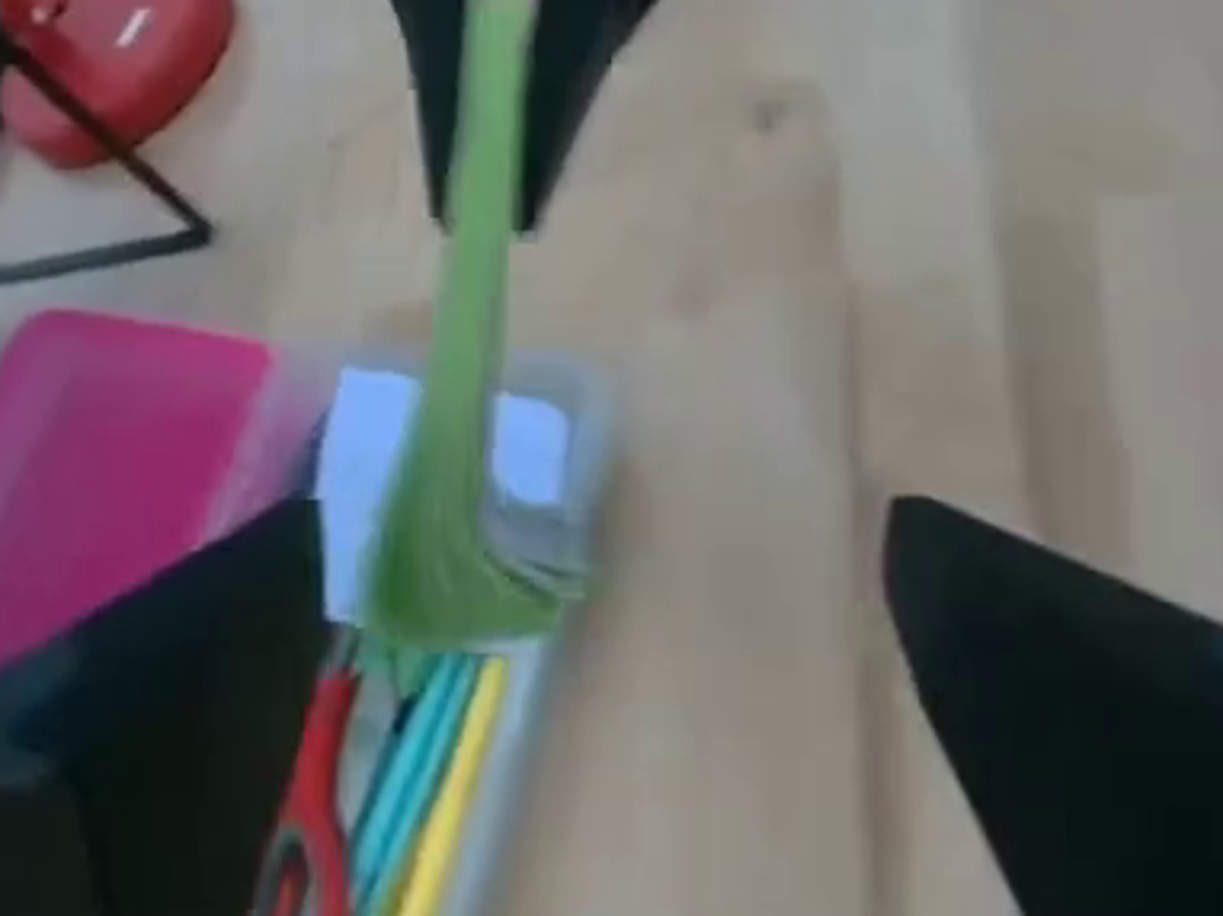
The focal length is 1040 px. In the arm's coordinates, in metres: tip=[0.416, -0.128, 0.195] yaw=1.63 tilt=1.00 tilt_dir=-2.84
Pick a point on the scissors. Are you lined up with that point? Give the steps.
Scissors: pixel (305, 866)
Where the gripper would land, going straight down: (835, 852)
Offset right in the picture ≈ -0.147 m
Offset up in the picture ≈ 0.004 m
Picture right, in the arm's axes = (cos(yaw), sin(yaw)) = (cos(1.63), sin(1.63)) = (-0.059, 0.998)
Picture up, in the arm's axes = (-sin(yaw), cos(yaw)) = (-0.998, -0.059)
Move = offset right × picture right + offset up × picture up = -0.147 × (-0.059, 0.998) + 0.004 × (-0.998, -0.059) = (0.005, -0.147) m
Goal = tip + move = (0.416, -0.128) + (0.005, -0.147) = (0.421, -0.275) m
Distance to move = √(0.005² + (-0.147)²) = 0.147 m
Lined up (within 0.02 m)? 0.147 ≥ 0.02, so no
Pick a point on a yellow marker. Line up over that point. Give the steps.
Yellow marker: pixel (449, 811)
Where the gripper would land, going straight down: (835, 852)
Offset right in the picture ≈ -0.102 m
Offset up in the picture ≈ 0.016 m
Picture right, in the arm's axes = (cos(yaw), sin(yaw)) = (cos(1.63), sin(1.63)) = (-0.059, 0.998)
Picture up, in the arm's axes = (-sin(yaw), cos(yaw)) = (-0.998, -0.059)
Move = offset right × picture right + offset up × picture up = -0.102 × (-0.059, 0.998) + 0.016 × (-0.998, -0.059) = (-0.010, -0.103) m
Goal = tip + move = (0.416, -0.128) + (-0.010, -0.103) = (0.406, -0.231) m
Distance to move = √((-0.010)² + (-0.103)²) = 0.103 m
Lined up already (within 0.02 m)? 0.103 ≥ 0.02, so no
